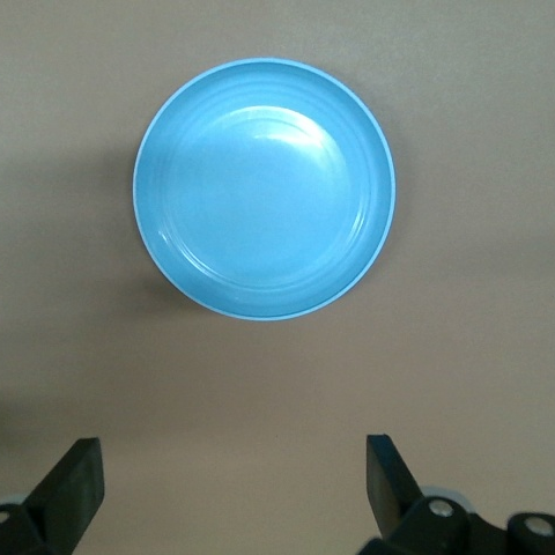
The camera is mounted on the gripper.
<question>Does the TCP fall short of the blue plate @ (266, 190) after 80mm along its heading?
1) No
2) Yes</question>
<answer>2</answer>
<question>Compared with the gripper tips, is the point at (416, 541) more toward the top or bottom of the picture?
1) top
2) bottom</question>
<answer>2</answer>
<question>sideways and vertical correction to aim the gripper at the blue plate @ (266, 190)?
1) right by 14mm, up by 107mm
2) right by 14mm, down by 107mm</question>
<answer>1</answer>
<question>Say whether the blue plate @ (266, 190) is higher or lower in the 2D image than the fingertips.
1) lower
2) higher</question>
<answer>2</answer>
